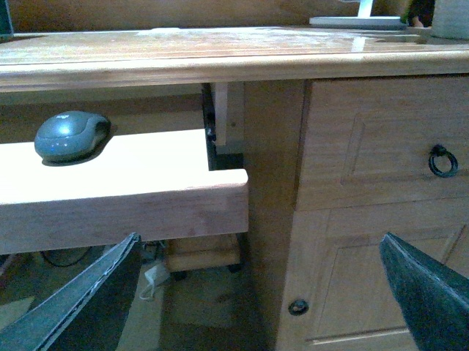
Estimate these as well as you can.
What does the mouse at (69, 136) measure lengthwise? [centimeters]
7.8 cm
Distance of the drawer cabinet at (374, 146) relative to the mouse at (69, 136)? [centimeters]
36.0 cm
